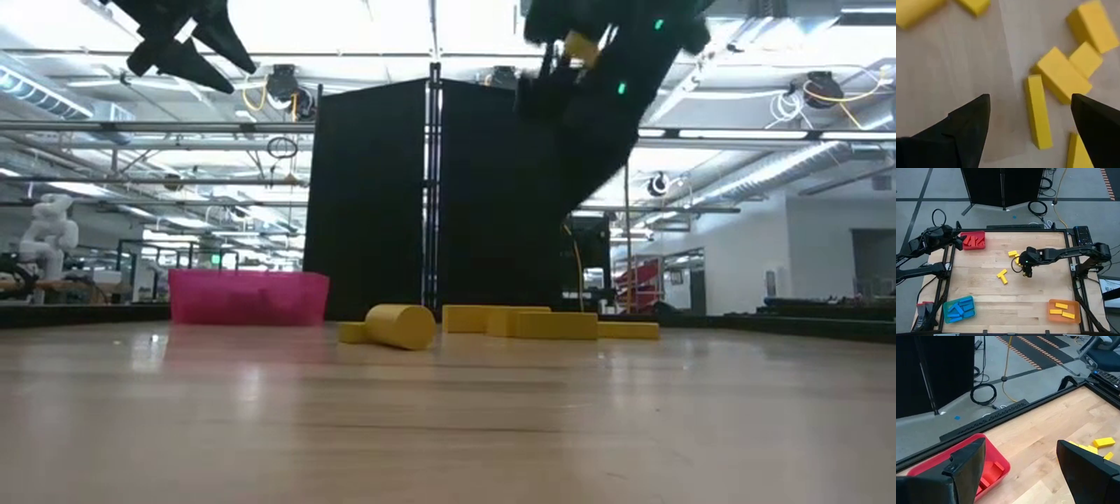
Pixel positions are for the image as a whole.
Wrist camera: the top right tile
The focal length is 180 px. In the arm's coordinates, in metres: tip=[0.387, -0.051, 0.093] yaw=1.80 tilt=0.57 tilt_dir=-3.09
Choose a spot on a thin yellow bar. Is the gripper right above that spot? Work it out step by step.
Thin yellow bar: pixel (1038, 109)
Spot straight below the gripper: (1015, 103)
Error right in the image ≈ 0.021 m
Error up in the image ≈ -0.007 m
Image right, in the arm's axes = (cos(yaw), sin(yaw)) = (cos(1.80), sin(1.80)) = (-0.227, 0.974)
Image up, in the arm's axes = (-sin(yaw), cos(yaw)) = (-0.974, -0.227)
Move = error right × image right + error up × image up = 0.021 × (-0.227, 0.974) + (-0.007) × (-0.974, -0.227) = (0.002, 0.022) m
New position = tip + move = (0.387, -0.051) + (0.002, 0.022) = (0.389, -0.029) m
Distance to move = √(0.002² + 0.022²) = 0.022 m
Lined up (within 0.02 m)? 0.022 ≥ 0.02, so no
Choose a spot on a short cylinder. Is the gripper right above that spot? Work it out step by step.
Short cylinder: pixel (913, 0)
Spot straight below the gripper: (1015, 103)
Error right in the image ≈ -0.109 m
Error up in the image ≈ 0.102 m
Image right, in the arm's axes = (cos(yaw), sin(yaw)) = (cos(1.80), sin(1.80)) = (-0.227, 0.974)
Image up, in the arm's axes = (-sin(yaw), cos(yaw)) = (-0.974, -0.227)
Move = error right × image right + error up × image up = -0.109 × (-0.227, 0.974) + 0.102 × (-0.974, -0.227) = (-0.075, -0.129) m
New position = tip + move = (0.387, -0.051) + (-0.075, -0.129) = (0.312, -0.180) m
Distance to move = √((-0.075)² + (-0.129)²) = 0.149 m
Lined up (within 0.02 m)? 0.149 ≥ 0.02, so no
